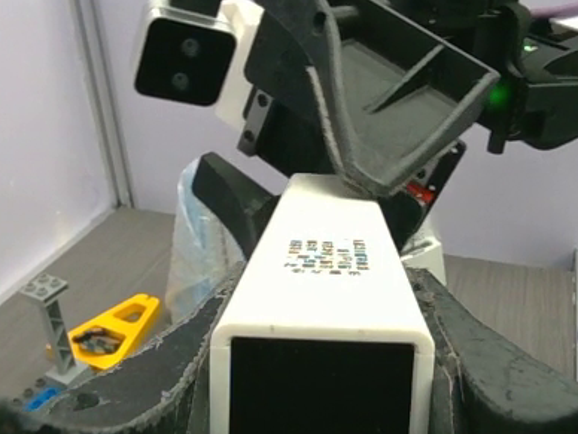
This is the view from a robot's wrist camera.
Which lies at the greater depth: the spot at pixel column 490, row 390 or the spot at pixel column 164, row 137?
The spot at pixel column 164, row 137.
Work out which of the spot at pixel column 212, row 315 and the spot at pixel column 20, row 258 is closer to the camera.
The spot at pixel column 212, row 315.
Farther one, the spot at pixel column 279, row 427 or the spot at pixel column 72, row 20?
The spot at pixel column 72, row 20.
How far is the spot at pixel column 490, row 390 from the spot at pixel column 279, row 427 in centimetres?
2.8 cm.
